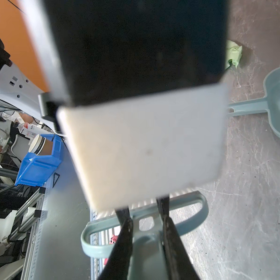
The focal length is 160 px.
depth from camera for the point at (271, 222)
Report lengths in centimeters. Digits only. 19.9
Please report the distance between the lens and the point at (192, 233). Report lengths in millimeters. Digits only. 264
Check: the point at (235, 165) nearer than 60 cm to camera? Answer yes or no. Yes.
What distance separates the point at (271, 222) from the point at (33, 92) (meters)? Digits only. 0.468
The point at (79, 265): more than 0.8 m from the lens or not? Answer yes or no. No.
